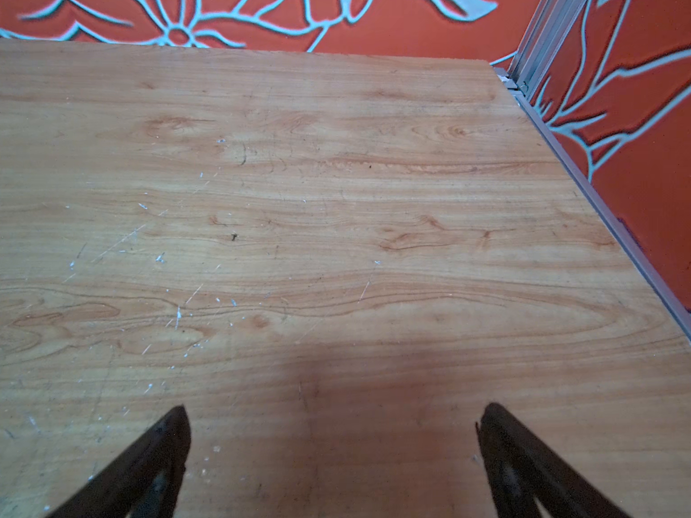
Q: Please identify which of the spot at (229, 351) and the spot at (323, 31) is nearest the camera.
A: The spot at (229, 351) is closest.
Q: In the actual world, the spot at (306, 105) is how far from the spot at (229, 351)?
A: They're about 24.0 cm apart.
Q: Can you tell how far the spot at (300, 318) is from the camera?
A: Depth: 17.9 cm.
